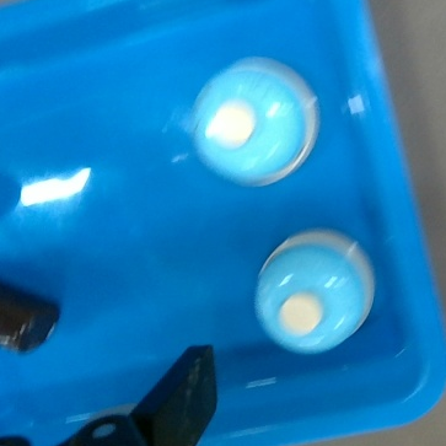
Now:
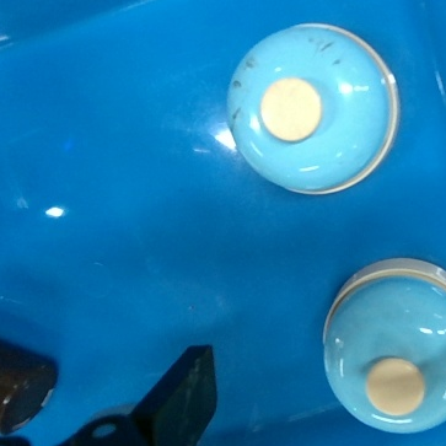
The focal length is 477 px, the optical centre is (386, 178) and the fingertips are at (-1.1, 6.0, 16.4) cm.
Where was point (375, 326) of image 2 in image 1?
[292, 274]
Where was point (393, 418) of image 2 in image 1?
[300, 335]
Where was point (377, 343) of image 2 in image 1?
[292, 285]
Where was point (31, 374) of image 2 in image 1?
[38, 312]
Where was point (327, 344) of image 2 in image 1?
[260, 287]
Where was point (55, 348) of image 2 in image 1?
[58, 294]
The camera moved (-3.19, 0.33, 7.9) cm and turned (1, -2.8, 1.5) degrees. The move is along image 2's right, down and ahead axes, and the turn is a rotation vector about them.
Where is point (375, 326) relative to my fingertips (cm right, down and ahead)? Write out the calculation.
In image 1: (292, 274)
Lens distortion: small
Corrected for the turn = (292, 274) rotated by (-1, 2.8, -1.5) degrees = (318, 284)
Parallax in x = 318 - 375 = -57 px
Pixels from centre = 318 - 386 = -68 px
Depth = (focal length * move right - pixels from centre * move ahead) / parallax = (477 * (-3.19) - (-68) * 7.9) / (-57) = (-1521.63 - (-537.2)) / (-57) = -984.43 / (-57) = 17.3 cm
Right of the camera = (x - centre x) * depth / focal length = (375 - 386) * 17.3 / 477 = -0.4 cm
Down from the camera = (y - centre y) * depth / focal length = (326 - 178) * 17.3 / 477 = 5.4 cm
From the fingertips = (right, down, depth) - fingertips = (-0.4, 5.4, 17.3) - (-1.1, 6.0, 16.4) = (0.7, -0.6, 0.9) cm
Between the fingers? maybe
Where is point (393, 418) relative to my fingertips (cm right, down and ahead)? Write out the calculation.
In image 1: (300, 335)
Lens distortion: small
Corrected for the turn = (300, 335) rotated by (-1, 2.8, -1.5) degrees = (328, 345)
Parallax in y = 345 - 418 = -73 px
Pixels from centre = 345 - 178 = 167 px
Depth = (focal length * move down - pixels from centre * move ahead) / parallax = (477 * 0.33 - 167 * 7.9) / (-73) = (157.41 - 1319.3) / (-73) = -1161.89 / (-73) = 15.9 cm
Right of the camera = (x - centre x) * depth / focal length = (393 - 386) * 15.9 / 477 = 0.2 cm
Down from the camera = (y - centre y) * depth / focal length = (418 - 178) * 15.9 / 477 = 8.0 cm
From the fingertips = (right, down, depth) - fingertips = (0.2, 8.0, 15.9) - (-1.1, 6.0, 16.4) = (1.3, 2.0, -0.5) cm
Between the fingers? no
